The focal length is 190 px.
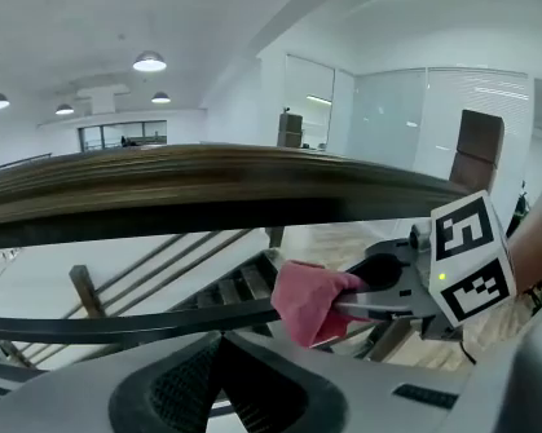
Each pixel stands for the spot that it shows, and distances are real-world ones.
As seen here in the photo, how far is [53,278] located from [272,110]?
145.56 inches

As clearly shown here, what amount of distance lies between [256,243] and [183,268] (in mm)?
858

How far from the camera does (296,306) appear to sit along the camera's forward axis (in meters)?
0.21

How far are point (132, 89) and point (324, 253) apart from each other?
25.367 feet

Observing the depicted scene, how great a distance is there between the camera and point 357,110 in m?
3.56

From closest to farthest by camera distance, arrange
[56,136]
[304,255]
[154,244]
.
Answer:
[154,244]
[304,255]
[56,136]

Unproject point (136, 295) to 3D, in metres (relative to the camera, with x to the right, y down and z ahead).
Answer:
(-1.507, 0.895, 1.774)

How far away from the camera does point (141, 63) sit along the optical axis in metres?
2.49

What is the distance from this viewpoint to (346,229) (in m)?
3.36

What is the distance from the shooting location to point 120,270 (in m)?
1.63

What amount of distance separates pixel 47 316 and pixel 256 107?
428.1 centimetres

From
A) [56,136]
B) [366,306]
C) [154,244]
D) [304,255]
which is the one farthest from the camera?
[56,136]

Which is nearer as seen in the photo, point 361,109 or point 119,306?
point 119,306

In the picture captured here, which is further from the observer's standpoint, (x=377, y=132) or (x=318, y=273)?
(x=377, y=132)

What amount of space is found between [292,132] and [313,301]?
5.917 ft

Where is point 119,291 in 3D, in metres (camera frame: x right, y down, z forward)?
(-1.678, 0.835, 1.680)

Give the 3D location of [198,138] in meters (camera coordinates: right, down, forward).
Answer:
(-2.929, -3.371, 7.738)

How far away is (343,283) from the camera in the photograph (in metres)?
0.22

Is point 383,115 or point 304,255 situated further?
point 383,115

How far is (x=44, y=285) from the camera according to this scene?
1.24 meters

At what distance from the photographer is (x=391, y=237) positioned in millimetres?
3128

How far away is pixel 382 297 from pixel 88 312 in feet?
8.86

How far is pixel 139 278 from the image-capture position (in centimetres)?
173.1
